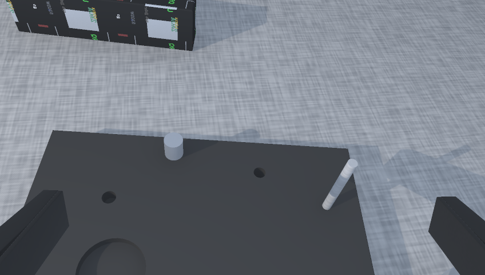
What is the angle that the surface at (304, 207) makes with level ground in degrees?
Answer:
0°
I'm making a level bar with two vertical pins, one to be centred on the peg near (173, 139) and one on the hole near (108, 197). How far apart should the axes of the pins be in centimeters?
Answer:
4.3 cm
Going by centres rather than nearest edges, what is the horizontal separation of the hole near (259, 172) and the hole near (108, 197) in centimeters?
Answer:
8.2 cm
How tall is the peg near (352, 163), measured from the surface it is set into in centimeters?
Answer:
4.2 cm
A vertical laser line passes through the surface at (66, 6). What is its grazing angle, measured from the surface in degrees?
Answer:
0°
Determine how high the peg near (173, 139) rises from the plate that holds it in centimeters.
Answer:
1.3 cm
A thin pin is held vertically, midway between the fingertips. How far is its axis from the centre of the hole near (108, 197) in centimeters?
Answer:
7.7 cm
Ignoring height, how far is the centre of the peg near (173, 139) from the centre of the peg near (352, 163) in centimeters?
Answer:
9.0 cm
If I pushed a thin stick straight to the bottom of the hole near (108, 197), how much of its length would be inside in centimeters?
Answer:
0.7 cm
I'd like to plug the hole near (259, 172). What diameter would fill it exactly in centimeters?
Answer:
0.7 cm
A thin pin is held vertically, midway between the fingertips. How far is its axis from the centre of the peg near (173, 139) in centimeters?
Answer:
8.1 cm
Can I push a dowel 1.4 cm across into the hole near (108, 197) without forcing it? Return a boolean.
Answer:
false
